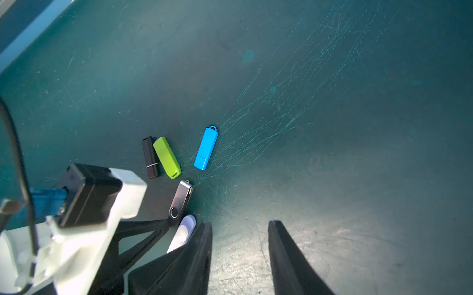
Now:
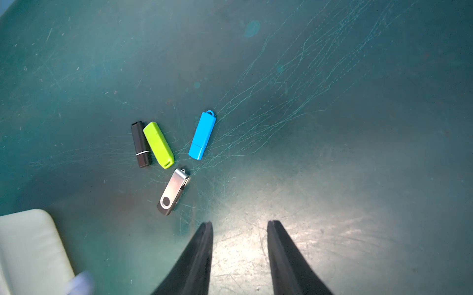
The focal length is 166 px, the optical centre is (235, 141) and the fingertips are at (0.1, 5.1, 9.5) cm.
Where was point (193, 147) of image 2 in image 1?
[198, 159]
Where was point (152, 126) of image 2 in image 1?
[161, 141]
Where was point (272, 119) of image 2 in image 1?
[267, 132]
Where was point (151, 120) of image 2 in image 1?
[160, 135]
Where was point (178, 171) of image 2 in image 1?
[182, 182]
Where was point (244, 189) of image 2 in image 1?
[244, 196]
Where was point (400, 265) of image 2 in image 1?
[386, 261]
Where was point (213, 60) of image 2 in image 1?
[216, 83]
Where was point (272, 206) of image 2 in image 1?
[270, 210]
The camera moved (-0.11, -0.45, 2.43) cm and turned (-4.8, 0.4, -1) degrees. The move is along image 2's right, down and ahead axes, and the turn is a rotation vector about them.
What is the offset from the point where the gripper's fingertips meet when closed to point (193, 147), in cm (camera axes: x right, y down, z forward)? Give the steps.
Same point in image 1: (198, 159)
Lens distortion: small
With the camera's turn undone = (198, 159) rotated by (4.8, -0.4, 1) degrees = (197, 144)
Disparity in x = 197 - 193 = 4 px, too small to triangulate
Depth ≈ 19.7 cm
Right of the camera = (x - centre x) × depth / focal length = (193 - 235) × 19.7 / 166 = -5.0 cm
Down from the camera = (y - centre y) × depth / focal length = (147 - 141) × 19.7 / 166 = 0.7 cm
Offset = (right, down, depth) - fingertips = (-5.0, 0.7, 19.7) - (0.1, 5.1, 9.5) = (-5.1, -4.4, 10.2) cm
Would the fingertips close on that exact spot? no
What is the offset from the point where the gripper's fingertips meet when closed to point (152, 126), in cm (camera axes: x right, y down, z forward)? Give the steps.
Same point in image 1: (161, 141)
Lens distortion: small
With the camera's turn undone = (161, 141) rotated by (4.8, -0.4, 1) degrees = (159, 126)
Disparity in x = 159 - 152 = 7 px, too small to triangulate
Depth ≈ 21.5 cm
Right of the camera ≈ -10.8 cm
Down from the camera ≈ -1.8 cm
Offset = (right, down, depth) - fingertips = (-10.8, -1.8, 21.5) - (0.1, 5.1, 9.5) = (-10.9, -6.9, 12.0) cm
Would the fingertips close on that exact spot? no
